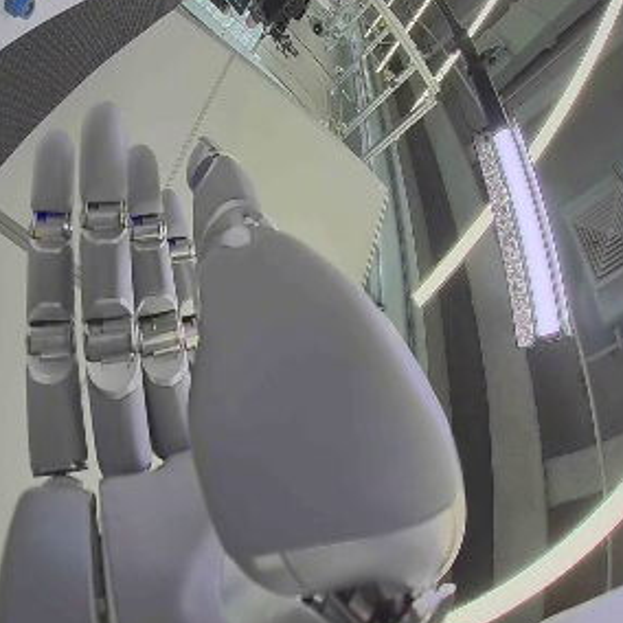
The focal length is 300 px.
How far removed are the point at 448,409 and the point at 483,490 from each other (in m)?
0.543

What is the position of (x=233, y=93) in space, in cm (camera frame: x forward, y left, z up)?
(98.5, 28.1, 67.6)

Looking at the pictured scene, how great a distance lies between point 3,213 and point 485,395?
9.178ft

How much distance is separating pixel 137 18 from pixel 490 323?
2.458 m

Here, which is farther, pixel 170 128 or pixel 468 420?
pixel 468 420

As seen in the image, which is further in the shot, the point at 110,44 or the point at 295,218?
the point at 295,218

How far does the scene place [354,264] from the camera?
1.336 m

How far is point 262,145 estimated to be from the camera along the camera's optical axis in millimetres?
1065

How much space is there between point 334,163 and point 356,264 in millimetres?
372

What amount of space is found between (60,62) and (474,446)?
2.475 metres

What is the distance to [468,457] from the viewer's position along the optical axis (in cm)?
194.1

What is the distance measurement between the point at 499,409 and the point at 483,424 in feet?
0.458

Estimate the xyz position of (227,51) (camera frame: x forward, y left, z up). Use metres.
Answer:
(0.946, 0.304, 0.822)

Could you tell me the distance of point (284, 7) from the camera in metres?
1.295

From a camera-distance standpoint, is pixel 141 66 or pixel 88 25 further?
pixel 141 66

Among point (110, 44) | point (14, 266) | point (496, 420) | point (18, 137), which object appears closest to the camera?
point (18, 137)

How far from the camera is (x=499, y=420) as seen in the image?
186.6 cm

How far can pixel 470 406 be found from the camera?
2.055 m

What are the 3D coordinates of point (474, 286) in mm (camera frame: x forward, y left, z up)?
(2274, -1342, 131)

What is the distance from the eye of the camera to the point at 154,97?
0.856m

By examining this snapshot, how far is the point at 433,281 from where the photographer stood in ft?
5.587

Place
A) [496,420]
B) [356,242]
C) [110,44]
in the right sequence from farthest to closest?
[496,420], [356,242], [110,44]

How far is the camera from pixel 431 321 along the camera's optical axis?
238.2 cm
